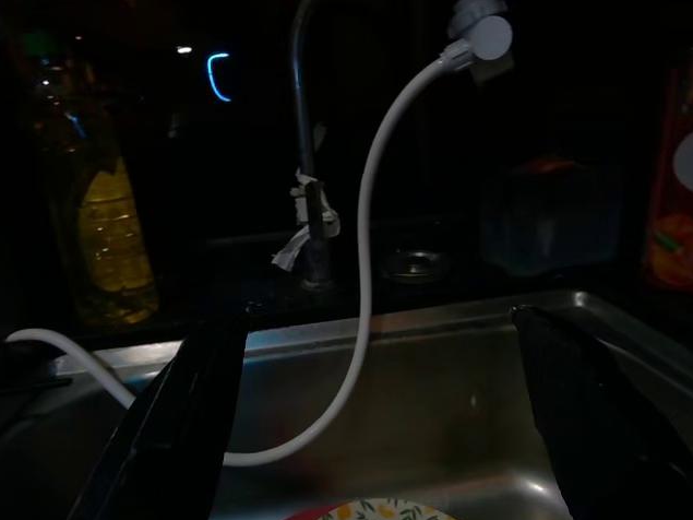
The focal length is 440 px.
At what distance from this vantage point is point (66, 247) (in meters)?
0.41

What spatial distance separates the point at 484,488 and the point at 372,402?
14.3 cm

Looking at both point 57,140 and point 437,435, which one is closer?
point 57,140

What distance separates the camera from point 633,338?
36.6 centimetres

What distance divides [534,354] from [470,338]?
324mm

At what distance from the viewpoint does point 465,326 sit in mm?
411

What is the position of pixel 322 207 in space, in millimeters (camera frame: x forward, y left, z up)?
(387, 21, 47)

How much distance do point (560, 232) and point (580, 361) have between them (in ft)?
1.30

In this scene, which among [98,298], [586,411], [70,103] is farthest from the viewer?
[98,298]

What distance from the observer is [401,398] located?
412 mm

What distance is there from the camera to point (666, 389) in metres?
0.33

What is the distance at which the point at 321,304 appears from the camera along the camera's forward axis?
0.42 metres

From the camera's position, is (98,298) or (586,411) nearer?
(586,411)

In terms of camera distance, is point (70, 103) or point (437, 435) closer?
point (70, 103)

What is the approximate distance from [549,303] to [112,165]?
42.6cm

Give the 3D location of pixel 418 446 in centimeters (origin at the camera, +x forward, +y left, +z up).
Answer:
(42.6, -7.0, -18.0)

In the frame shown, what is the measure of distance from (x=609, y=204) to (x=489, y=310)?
6.42 inches

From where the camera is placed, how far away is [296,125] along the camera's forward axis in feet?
1.30

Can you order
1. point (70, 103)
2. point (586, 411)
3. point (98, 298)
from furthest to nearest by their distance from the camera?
point (98, 298)
point (70, 103)
point (586, 411)

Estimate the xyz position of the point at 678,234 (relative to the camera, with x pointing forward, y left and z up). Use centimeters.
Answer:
(38.6, -29.3, 2.3)

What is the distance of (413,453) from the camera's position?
428 millimetres

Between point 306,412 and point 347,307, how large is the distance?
104 mm

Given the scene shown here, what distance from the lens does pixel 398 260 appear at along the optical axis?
0.46 metres
